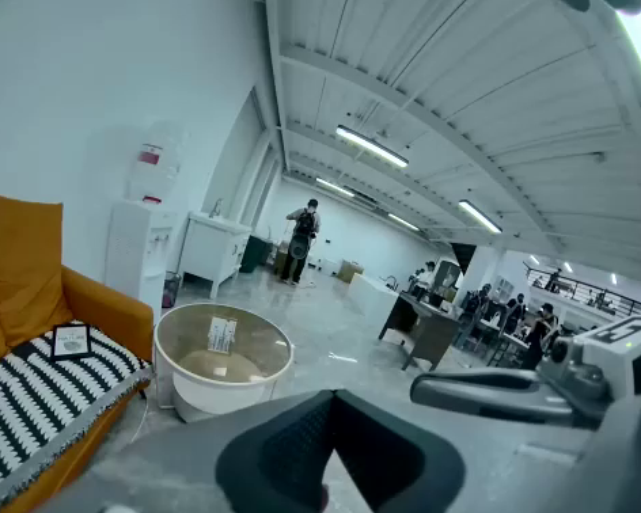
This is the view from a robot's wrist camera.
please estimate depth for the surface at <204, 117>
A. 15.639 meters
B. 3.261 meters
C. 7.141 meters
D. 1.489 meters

D

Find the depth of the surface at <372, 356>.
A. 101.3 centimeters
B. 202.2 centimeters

B

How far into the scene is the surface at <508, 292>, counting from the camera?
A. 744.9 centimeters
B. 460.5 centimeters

B

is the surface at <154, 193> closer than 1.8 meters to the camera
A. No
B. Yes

B

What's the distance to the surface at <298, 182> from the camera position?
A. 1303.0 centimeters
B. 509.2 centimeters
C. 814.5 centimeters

B

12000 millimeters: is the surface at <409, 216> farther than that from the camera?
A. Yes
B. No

B

